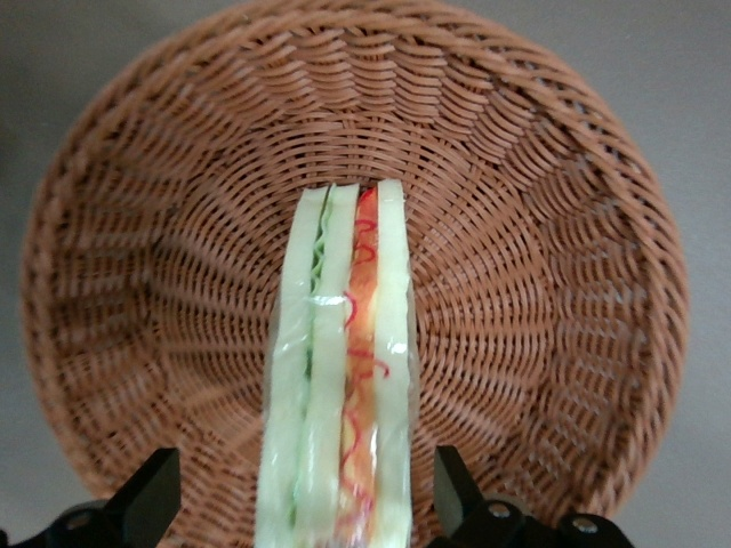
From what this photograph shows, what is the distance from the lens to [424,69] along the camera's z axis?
0.594 feet

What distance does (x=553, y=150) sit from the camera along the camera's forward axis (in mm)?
186

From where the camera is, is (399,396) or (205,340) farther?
(205,340)

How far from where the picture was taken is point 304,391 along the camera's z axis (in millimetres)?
155

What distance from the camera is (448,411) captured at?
9.73 inches

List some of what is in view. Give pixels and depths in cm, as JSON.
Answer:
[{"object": "reddish-brown wicker basket", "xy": [173, 262], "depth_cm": 23.2}, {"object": "sandwich", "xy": [342, 377], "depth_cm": 15.5}]

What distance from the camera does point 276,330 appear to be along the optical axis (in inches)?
6.68

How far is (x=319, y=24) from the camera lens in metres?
0.170

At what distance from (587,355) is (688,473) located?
0.385ft

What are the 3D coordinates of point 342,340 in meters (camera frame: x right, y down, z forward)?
(-0.010, 0.022, 0.160)

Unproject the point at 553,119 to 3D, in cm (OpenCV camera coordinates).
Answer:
(7.2, -6.3, 17.3)

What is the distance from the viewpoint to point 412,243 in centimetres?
22.6

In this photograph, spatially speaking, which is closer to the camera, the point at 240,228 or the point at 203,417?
the point at 240,228

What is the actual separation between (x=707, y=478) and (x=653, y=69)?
231 millimetres

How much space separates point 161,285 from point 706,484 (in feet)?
1.083

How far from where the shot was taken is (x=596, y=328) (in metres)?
0.210

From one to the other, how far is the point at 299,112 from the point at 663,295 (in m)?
0.178

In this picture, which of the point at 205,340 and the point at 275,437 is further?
the point at 205,340
